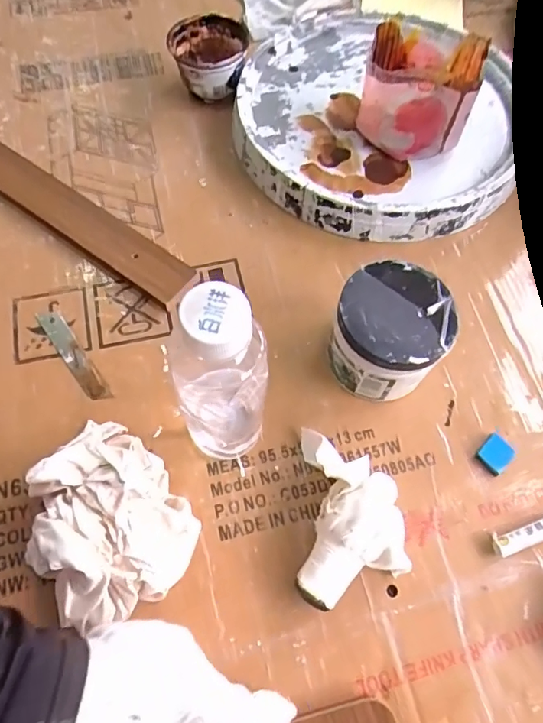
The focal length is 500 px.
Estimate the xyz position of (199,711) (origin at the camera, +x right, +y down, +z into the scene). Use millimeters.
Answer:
(-38, 186, 265)

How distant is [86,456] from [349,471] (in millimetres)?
174

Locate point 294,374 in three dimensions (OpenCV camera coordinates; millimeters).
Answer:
(18, 11, 398)

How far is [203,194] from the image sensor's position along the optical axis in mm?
472

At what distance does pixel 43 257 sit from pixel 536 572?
0.46 metres

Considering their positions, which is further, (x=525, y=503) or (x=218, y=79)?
(x=218, y=79)

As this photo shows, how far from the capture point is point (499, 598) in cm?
33.7

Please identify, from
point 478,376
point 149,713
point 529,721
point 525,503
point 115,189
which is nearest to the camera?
point 149,713

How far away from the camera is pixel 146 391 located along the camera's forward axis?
396 millimetres

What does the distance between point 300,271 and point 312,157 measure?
4.46 inches

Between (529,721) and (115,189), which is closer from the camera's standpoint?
(529,721)

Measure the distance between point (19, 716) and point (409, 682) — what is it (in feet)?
0.74

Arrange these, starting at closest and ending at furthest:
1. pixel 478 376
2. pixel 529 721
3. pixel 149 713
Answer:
pixel 149 713
pixel 529 721
pixel 478 376

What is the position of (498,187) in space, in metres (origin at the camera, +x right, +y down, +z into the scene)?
(0.197, -0.151, 0.430)

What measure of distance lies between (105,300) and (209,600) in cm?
25.1

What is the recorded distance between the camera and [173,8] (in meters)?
0.58

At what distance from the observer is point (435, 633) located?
32.9 centimetres

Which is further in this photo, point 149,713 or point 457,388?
point 457,388

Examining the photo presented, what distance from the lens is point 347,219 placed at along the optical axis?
43.3 centimetres

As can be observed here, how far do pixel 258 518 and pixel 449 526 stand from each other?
0.448 feet

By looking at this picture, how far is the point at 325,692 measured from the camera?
0.32 meters

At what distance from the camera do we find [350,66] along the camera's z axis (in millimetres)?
505

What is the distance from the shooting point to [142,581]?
31.9cm
